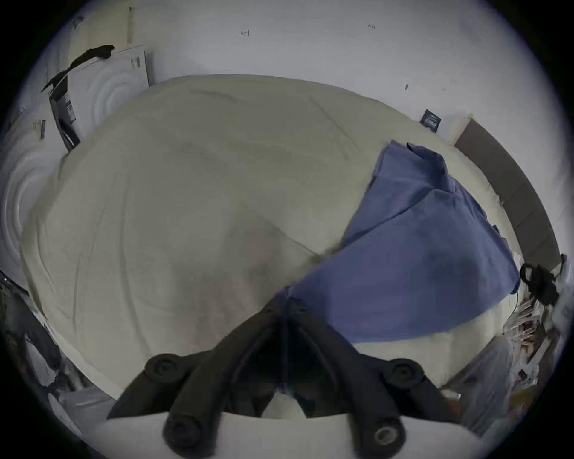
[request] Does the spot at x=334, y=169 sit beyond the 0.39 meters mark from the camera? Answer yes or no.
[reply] No
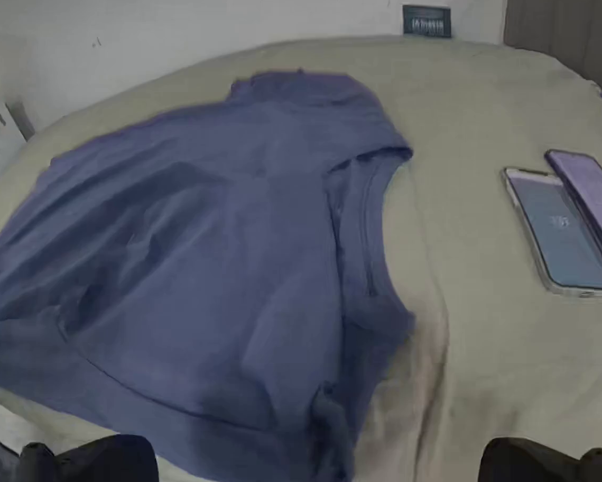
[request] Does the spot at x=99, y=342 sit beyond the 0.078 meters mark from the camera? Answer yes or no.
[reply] Yes
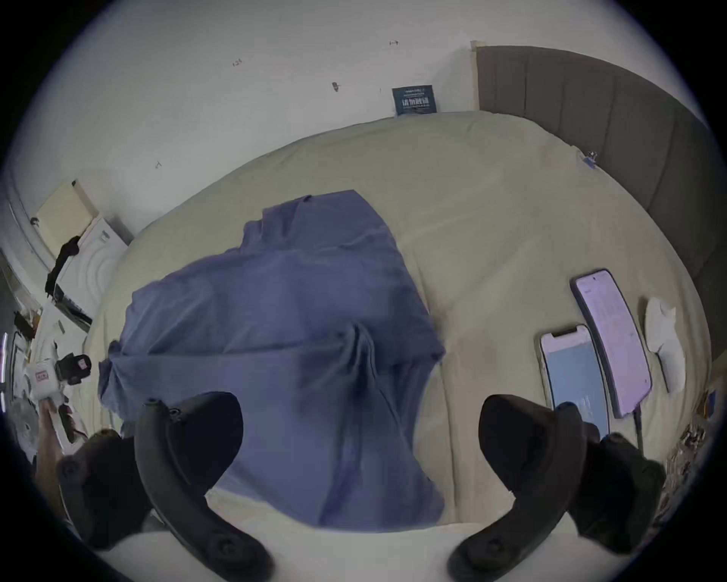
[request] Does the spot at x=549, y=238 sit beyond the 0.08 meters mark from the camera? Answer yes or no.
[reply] Yes
